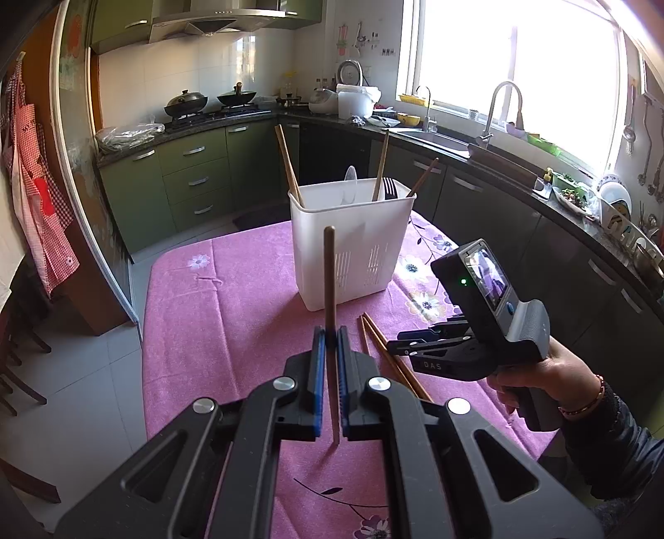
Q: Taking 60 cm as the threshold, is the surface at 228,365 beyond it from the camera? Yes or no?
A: no
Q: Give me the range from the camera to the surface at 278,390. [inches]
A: 3.0 in from the camera.
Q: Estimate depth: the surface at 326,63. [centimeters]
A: About 154.7 cm.
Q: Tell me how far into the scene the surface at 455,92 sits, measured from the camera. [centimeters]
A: 116.6 cm from the camera.
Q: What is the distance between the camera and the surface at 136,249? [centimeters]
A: I'd estimate 143.6 cm.
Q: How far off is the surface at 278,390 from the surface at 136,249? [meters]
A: Roughly 1.929 m in a straight line.
